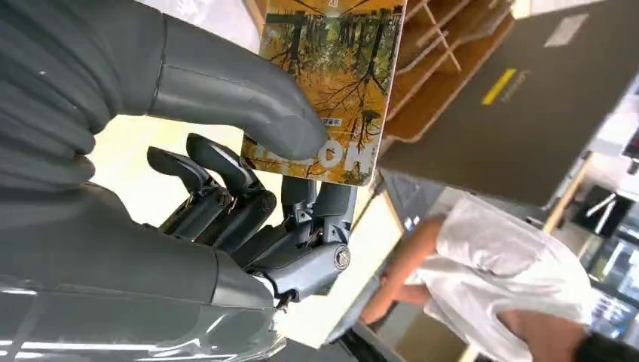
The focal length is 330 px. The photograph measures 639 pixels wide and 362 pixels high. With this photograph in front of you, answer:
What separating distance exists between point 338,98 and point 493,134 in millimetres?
352

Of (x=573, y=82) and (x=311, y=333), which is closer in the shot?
(x=573, y=82)

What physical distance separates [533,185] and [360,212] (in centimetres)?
25.7

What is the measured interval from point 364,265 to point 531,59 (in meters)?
0.429

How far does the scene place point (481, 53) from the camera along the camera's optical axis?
0.326 m

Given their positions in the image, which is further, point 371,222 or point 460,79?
point 371,222

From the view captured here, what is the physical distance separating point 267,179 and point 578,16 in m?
0.493

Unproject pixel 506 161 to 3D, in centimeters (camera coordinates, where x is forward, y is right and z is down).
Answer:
(36.4, 21.0, -2.5)

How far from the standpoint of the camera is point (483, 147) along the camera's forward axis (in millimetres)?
400

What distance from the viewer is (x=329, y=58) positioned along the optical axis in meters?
0.123

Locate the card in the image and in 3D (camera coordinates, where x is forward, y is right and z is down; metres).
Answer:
[332, 69], at (0.122, 0.005, -0.043)

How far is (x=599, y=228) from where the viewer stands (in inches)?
104.80

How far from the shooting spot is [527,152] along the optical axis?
0.356 metres

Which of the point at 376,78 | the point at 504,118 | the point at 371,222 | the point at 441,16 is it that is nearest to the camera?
the point at 376,78

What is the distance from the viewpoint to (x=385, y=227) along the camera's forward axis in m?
0.622

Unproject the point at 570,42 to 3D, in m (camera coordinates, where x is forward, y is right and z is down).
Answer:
(0.432, 0.336, -0.189)

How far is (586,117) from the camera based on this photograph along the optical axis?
343 mm

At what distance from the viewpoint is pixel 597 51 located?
394 mm
